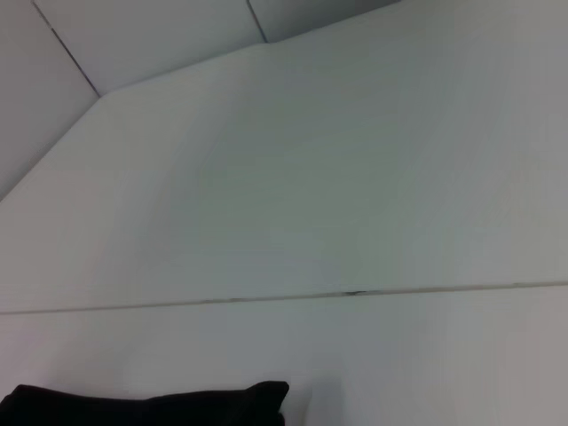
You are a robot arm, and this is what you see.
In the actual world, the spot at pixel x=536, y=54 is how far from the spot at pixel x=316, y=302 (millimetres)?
355
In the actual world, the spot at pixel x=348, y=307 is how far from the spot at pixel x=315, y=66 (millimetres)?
477
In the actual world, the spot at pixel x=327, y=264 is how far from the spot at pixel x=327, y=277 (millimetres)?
14
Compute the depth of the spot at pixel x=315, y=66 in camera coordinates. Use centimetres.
78.4
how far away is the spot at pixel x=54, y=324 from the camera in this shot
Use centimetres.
55.9
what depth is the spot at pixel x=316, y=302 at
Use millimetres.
422
